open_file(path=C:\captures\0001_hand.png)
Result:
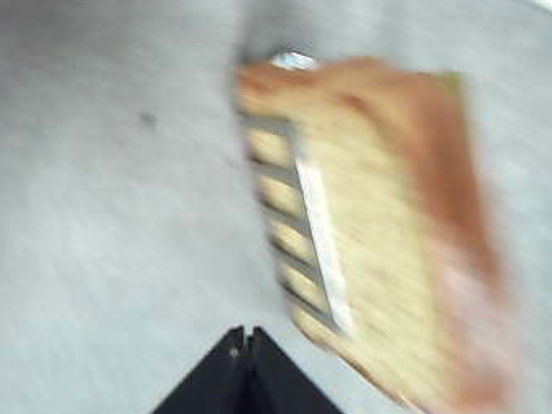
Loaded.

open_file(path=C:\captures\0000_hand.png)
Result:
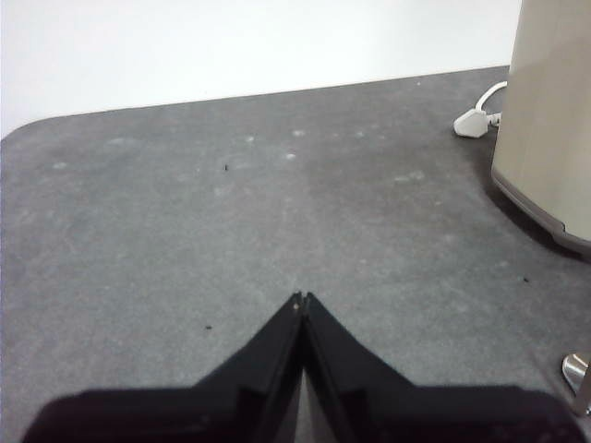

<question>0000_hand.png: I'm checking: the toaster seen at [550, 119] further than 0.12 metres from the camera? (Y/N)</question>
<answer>Y</answer>
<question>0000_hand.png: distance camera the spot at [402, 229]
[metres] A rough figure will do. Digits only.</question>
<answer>0.36</answer>
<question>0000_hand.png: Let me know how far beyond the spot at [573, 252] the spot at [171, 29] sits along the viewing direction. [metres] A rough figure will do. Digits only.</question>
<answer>0.34</answer>
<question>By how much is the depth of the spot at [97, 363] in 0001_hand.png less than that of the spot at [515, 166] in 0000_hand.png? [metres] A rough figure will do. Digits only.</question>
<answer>0.06</answer>
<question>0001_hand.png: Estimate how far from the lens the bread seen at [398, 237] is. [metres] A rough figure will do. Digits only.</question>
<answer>0.20</answer>
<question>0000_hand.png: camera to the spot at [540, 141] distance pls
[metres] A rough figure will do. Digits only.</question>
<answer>0.30</answer>
